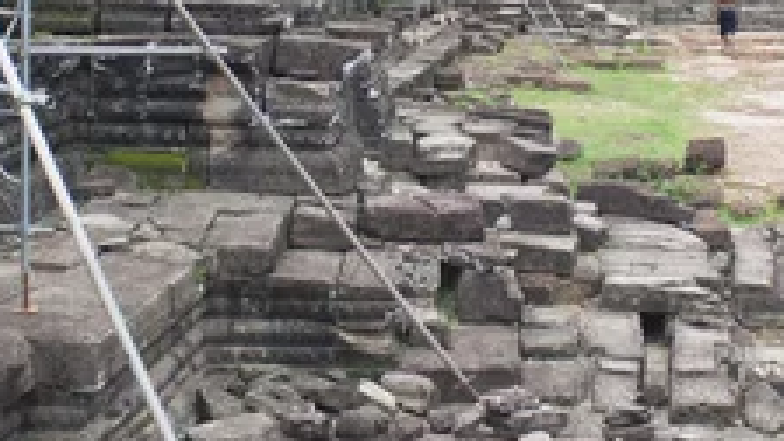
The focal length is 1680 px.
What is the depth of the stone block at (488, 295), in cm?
760.9
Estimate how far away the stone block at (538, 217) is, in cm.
907.0
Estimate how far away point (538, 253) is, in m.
8.602
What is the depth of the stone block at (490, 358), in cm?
712.1
